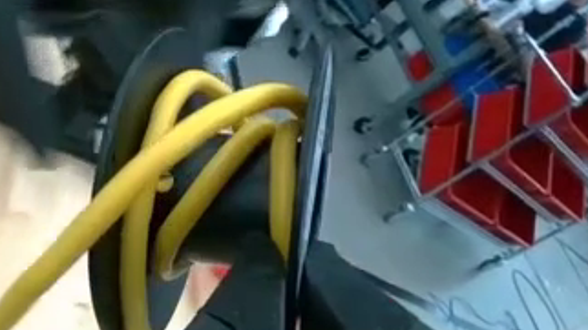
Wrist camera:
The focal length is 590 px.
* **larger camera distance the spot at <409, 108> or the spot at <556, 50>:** the spot at <409, 108>
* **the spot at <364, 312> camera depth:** 0.08 m
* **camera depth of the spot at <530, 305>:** 4.34 m
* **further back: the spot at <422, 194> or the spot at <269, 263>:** the spot at <422, 194>
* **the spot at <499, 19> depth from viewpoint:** 3.39 m
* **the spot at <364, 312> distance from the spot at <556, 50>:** 3.36 m
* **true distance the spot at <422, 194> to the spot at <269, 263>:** 3.23 m
